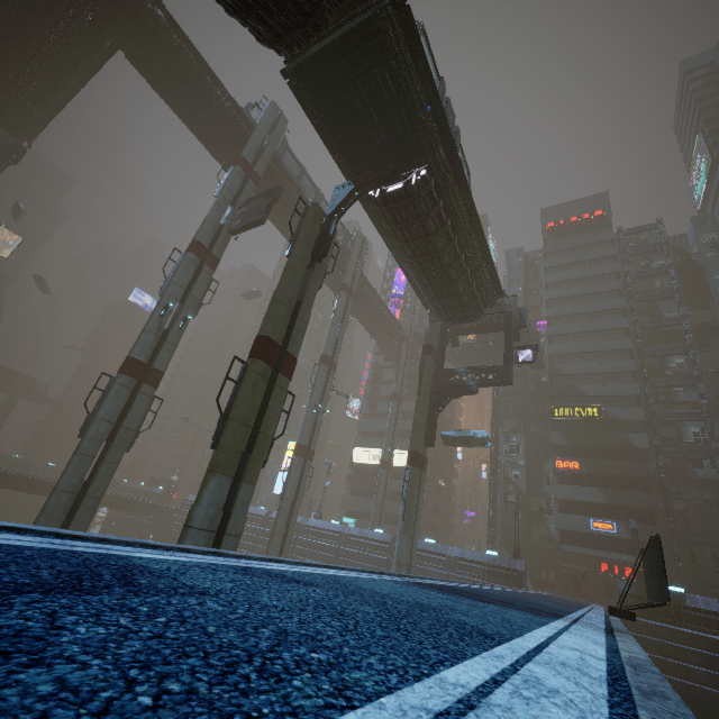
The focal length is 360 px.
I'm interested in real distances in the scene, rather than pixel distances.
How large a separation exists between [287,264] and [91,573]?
15.5m

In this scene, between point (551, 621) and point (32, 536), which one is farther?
point (551, 621)

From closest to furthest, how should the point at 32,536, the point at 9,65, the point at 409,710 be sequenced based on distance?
the point at 409,710 → the point at 32,536 → the point at 9,65

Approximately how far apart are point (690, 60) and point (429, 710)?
10371 centimetres

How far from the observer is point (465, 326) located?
108ft

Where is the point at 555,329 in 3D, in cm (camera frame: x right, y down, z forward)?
(2638, -401, 4838)

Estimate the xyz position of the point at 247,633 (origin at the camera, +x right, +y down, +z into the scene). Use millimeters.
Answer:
(-544, 1332, 1751)

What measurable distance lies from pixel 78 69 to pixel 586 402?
58.5 meters

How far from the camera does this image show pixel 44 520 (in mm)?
16297

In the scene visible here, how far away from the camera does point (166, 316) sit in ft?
71.9

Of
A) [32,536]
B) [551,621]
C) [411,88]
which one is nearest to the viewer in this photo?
[32,536]

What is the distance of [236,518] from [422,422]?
1701 centimetres

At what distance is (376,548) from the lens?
36.8 meters

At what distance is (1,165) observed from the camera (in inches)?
1496

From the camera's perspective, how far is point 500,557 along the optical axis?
3164 cm

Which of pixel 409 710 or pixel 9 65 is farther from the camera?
pixel 9 65

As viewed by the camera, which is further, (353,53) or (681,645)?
(681,645)

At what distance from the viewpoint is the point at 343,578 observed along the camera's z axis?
532 centimetres

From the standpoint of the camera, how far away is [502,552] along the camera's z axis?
137 ft

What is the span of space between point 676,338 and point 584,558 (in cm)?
2922

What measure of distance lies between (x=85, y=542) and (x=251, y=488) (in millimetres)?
10332

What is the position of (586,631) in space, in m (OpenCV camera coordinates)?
(3.49, 4.18, 5.51)

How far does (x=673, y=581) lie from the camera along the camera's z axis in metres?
33.8
